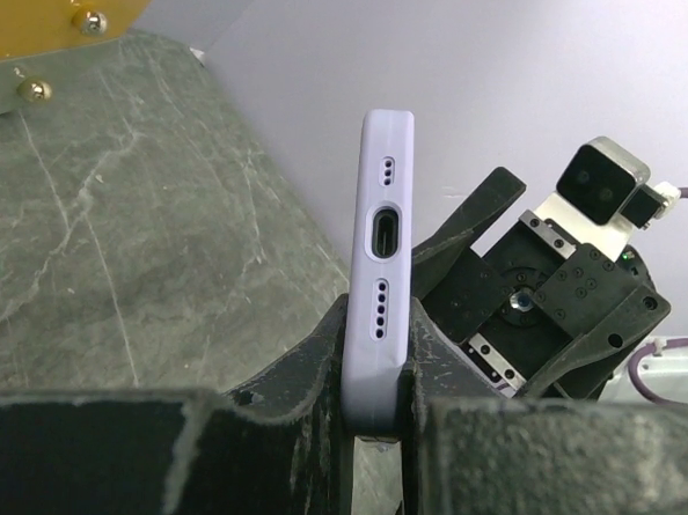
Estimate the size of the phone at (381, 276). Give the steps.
Physical span: about 7.3 cm
Endpoints: (368, 435), (395, 111)
Span in pixels = sqrt((395 - 368)^2 + (435 - 111)^2) = 325 px
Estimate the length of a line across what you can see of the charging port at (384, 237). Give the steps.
Physical span: about 1.1 cm
Endpoints: (384, 258), (386, 209)
Span in pixels = sqrt((386 - 384)^2 + (258 - 209)^2) = 49 px
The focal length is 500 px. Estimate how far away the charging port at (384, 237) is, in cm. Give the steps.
Distance from the camera = focal length * physical span / span in pixels = 500 * 1.1 / 49 = 11.2 cm
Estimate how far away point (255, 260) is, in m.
0.605
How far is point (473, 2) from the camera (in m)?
0.740
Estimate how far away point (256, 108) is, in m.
0.860
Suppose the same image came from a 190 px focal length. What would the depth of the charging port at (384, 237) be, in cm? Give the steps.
Distance from the camera = focal length * physical span / span in pixels = 190 * 1.1 / 49 = 4.3 cm
